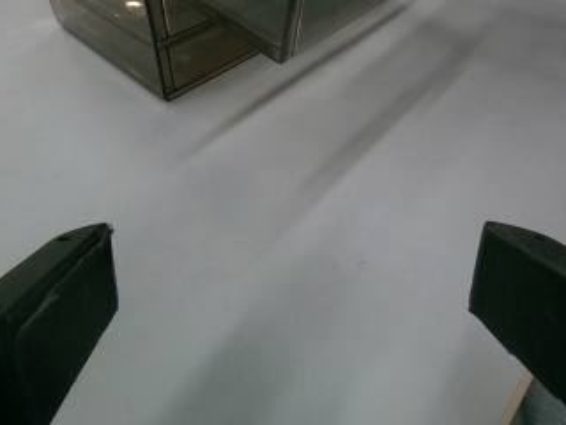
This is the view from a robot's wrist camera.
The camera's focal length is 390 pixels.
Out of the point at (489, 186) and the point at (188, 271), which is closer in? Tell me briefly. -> The point at (188, 271) is closest.
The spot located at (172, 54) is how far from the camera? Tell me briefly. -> I'd say 21.3 cm.
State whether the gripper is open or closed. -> Open
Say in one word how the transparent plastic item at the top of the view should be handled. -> Gently
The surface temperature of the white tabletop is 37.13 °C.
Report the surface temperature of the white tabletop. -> The surface temperature of the white tabletop is 37.13 °C.
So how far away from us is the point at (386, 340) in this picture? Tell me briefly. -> Close to 15.7 cm.
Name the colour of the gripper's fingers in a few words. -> Black or very dark
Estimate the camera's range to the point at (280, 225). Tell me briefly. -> Roughly 18.5 cm from the viewpoint.
